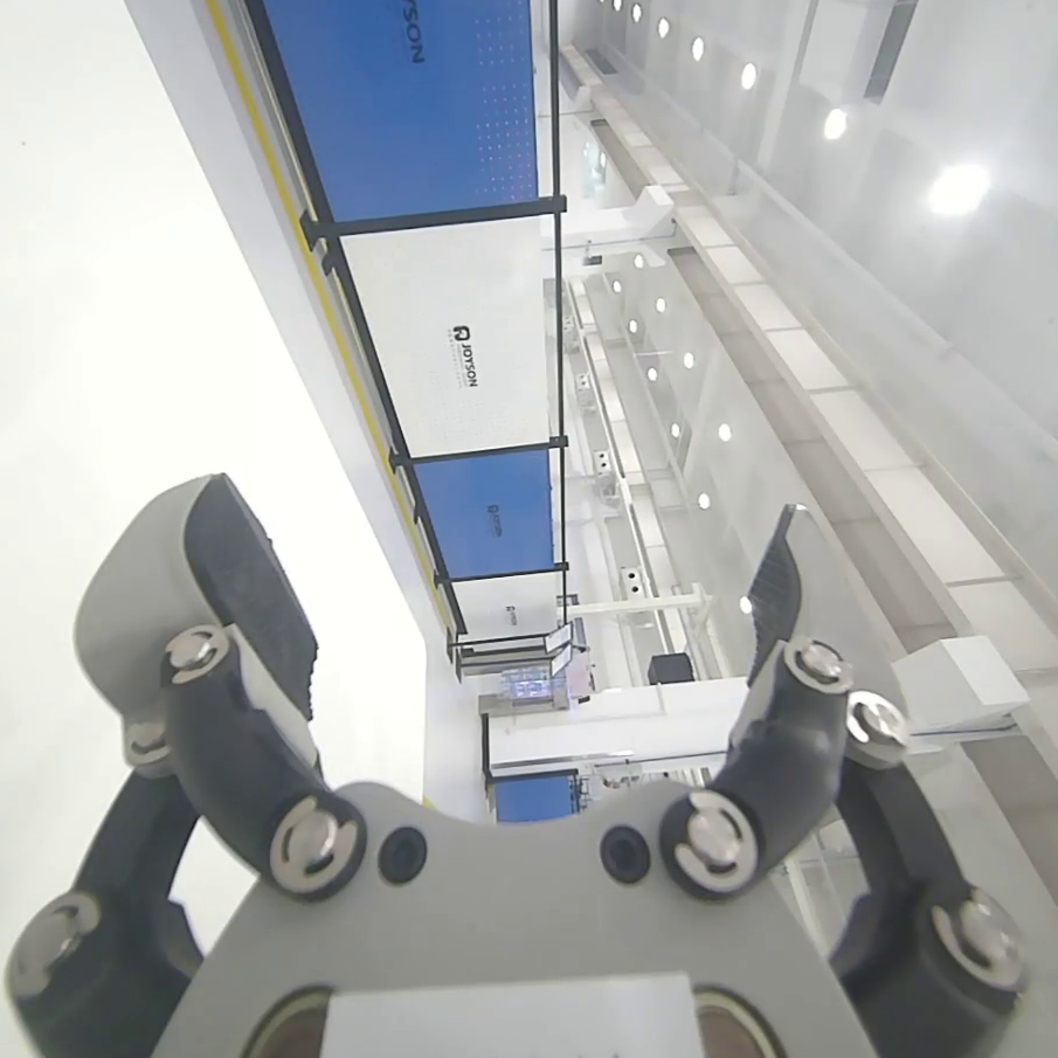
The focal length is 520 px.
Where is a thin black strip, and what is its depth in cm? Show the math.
Pixel: (540, 207)
Edge pixels: (316, 232), (566, 203)
Apparent span = √((566 − 316)² + (232 − 203)²) = 252 px
Real span ≈ 111.8 cm
Distance = focal length × real span / apparent span = 520 × 111.8 / 252 = 230.7 cm
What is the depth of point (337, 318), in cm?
257.0
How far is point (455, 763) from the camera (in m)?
3.821
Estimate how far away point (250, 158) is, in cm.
181.1
